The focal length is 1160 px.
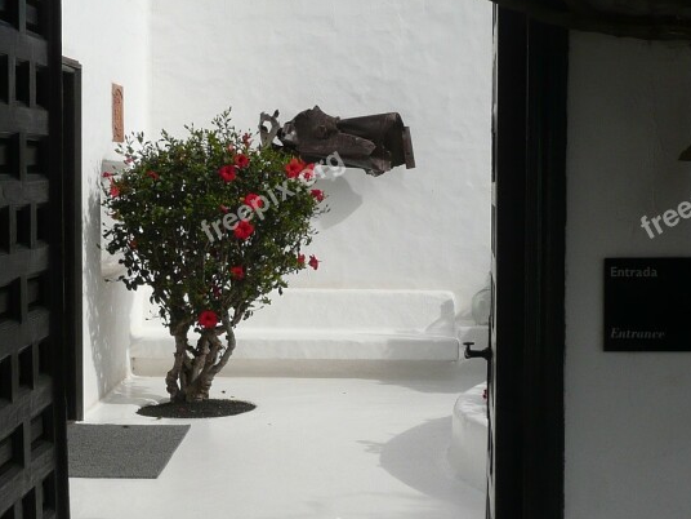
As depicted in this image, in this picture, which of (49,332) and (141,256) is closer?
(49,332)

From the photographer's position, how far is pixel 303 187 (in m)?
7.33

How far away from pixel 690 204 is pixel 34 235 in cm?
181

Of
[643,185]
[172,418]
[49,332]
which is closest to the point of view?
[643,185]

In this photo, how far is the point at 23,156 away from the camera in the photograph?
3245 mm

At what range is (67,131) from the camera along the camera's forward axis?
6.85m

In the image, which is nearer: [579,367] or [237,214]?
[579,367]

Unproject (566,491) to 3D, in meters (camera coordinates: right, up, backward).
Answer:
(0.53, -0.56, -2.82)

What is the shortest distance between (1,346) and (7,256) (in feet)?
0.79

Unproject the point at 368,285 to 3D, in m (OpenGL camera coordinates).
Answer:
(0.18, -0.21, -9.32)

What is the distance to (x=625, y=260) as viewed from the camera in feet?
9.10

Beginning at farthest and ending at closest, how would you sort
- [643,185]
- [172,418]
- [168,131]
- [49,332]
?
[168,131]
[172,418]
[49,332]
[643,185]

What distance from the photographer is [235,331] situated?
864cm

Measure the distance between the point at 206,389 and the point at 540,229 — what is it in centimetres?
505

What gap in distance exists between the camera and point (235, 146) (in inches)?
285

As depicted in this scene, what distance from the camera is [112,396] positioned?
7.58 m

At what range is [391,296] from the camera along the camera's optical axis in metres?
9.05

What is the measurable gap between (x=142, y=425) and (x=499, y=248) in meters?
4.36

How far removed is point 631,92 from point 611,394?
28.4 inches

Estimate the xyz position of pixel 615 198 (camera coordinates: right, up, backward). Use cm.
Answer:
(64, 15, -277)

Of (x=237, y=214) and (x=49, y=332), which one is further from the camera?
(x=237, y=214)

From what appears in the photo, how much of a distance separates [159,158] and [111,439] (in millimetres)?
1742

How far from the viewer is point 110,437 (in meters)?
6.53
